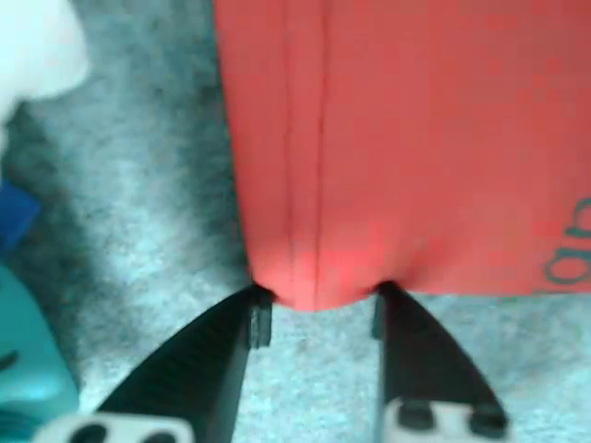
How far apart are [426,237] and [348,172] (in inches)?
1.30

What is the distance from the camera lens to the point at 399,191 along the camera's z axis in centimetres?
11.6

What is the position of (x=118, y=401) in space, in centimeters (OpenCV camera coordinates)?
(-3.4, 3.5, 8.2)

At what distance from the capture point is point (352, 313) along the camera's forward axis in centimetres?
14.5

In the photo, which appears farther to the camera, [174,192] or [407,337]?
[174,192]

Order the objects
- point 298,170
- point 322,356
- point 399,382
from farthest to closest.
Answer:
point 322,356
point 298,170
point 399,382

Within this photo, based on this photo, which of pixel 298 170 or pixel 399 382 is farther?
pixel 298 170

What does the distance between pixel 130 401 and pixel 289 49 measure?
82mm

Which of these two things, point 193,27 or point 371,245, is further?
point 371,245

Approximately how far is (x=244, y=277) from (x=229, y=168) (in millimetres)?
40

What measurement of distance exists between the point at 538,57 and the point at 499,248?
5.4 centimetres

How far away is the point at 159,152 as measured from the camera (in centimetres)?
11.7

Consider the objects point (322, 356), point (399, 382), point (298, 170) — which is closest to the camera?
point (399, 382)

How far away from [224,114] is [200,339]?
0.193 feet

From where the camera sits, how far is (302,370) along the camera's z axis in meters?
0.16

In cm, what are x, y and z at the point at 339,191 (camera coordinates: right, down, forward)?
(1.2, -0.9, 11.4)

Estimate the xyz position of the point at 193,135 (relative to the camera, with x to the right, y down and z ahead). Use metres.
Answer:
(-0.028, -0.024, 0.115)

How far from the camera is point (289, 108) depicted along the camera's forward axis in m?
0.10

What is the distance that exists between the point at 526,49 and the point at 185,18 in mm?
85

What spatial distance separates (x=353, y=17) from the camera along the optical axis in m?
0.09

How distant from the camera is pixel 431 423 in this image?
0.07m

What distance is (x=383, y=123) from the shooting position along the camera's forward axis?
10.8cm

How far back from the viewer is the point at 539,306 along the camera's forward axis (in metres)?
0.15
